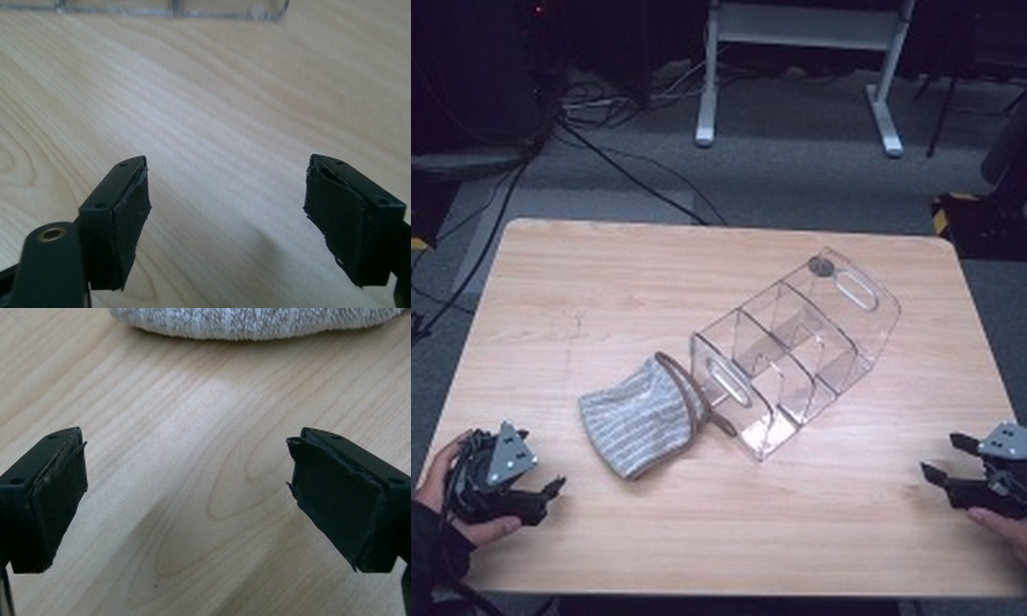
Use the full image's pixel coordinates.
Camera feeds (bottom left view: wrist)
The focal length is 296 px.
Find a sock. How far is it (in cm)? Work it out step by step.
Position in the image: (260, 311)
Edges: (113, 315), (398, 315)
Apparent size = 398 − 113 = 285 px
Real size ≈ 12.5 cm
Depth = focal length × real size / apparent size = 296 × 12.5 / 285 = 13.0 cm
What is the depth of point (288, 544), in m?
0.109
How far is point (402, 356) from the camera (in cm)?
12.8
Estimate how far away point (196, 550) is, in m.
0.115
